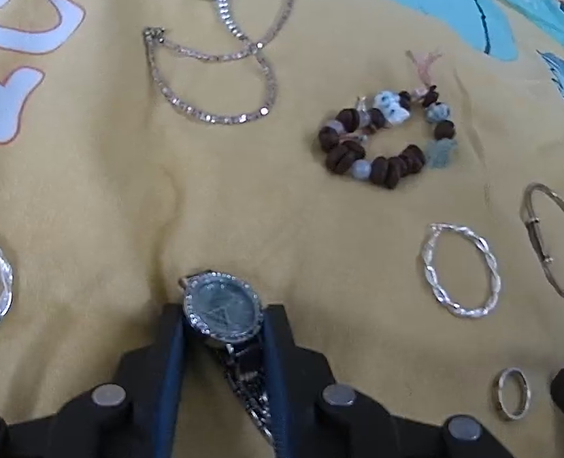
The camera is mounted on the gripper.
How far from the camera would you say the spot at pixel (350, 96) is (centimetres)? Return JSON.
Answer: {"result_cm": 18.3}
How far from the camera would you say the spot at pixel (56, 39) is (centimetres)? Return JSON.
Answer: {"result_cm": 14.5}
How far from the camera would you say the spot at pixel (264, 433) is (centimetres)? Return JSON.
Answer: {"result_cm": 10.3}
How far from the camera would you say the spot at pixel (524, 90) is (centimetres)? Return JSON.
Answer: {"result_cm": 26.5}
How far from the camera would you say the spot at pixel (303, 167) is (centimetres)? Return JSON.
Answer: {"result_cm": 15.5}
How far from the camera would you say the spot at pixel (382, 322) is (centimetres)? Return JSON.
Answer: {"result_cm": 13.3}
